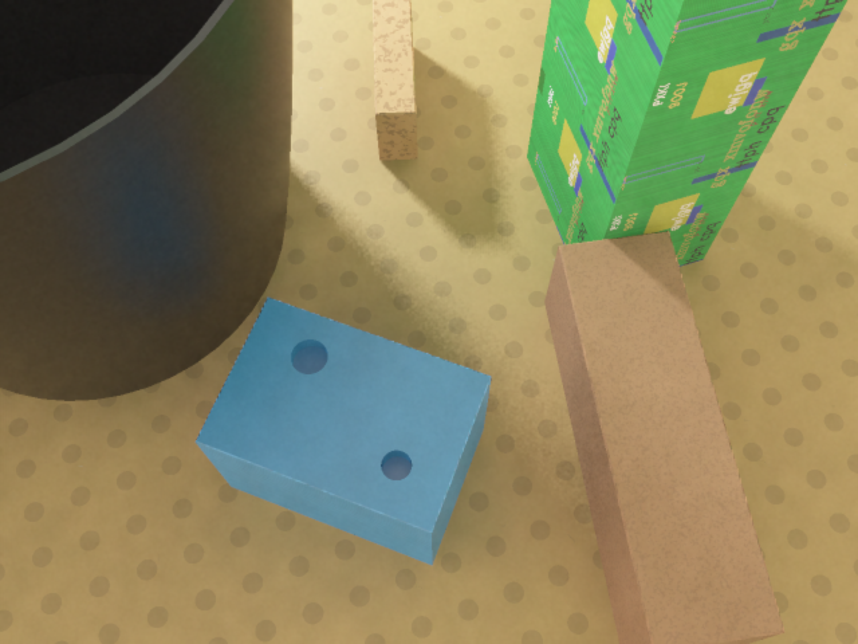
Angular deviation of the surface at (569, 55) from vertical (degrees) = 0 deg
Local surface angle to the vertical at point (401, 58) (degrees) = 90 deg
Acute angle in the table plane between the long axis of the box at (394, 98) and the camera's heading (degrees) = 2 deg
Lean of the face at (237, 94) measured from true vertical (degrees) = 6 deg
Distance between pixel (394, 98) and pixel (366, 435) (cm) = 19 cm
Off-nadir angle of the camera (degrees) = 24 deg
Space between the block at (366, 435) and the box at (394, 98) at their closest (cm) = 12 cm
